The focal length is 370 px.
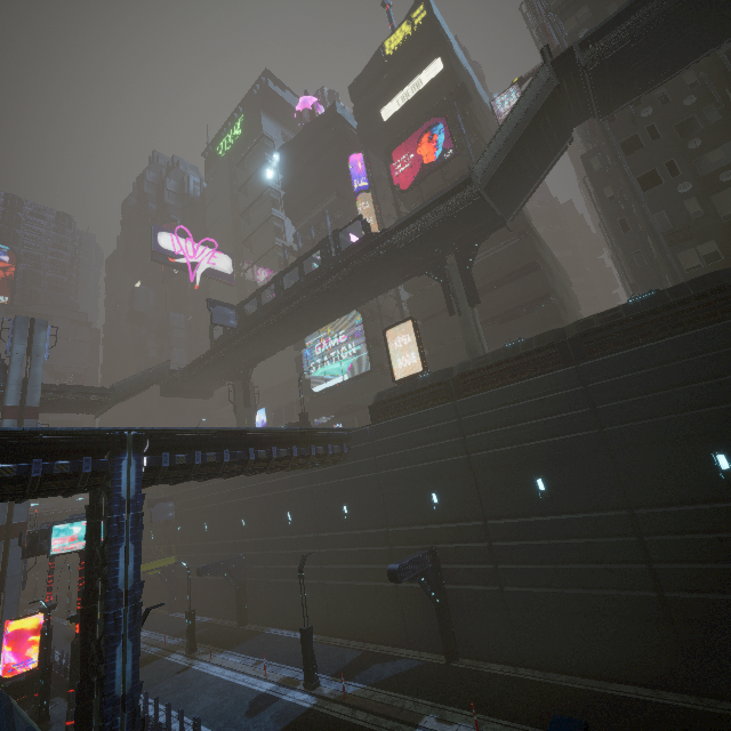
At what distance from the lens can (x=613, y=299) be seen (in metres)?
78.1

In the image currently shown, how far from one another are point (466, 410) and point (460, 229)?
12387 mm

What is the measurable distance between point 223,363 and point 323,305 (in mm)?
15432

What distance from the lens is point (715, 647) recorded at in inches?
486

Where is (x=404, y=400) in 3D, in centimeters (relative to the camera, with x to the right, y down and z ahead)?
(237, 209, 2195)

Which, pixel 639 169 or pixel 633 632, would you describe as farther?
pixel 639 169

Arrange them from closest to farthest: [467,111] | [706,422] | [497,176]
1. [706,422]
2. [497,176]
3. [467,111]

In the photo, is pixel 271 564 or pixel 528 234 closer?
pixel 271 564

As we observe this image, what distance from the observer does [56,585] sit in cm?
6200

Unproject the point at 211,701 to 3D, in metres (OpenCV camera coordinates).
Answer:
(-7.39, 16.18, 17.58)

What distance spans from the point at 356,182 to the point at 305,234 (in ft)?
31.7

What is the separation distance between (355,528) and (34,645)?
33.5m

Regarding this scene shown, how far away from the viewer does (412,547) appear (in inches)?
780

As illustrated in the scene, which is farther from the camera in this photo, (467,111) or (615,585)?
(467,111)

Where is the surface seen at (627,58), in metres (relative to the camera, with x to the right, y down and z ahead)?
(12.98, -15.18, 18.09)

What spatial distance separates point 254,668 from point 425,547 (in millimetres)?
11876

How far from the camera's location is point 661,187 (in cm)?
2284

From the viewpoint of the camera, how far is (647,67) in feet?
61.4

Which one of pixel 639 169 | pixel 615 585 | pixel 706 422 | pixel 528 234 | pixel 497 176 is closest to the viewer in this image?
pixel 706 422

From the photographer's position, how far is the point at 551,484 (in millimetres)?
16109

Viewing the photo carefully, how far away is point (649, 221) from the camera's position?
2305cm

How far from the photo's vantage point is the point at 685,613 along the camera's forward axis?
12.7 meters

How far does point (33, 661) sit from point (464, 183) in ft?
142
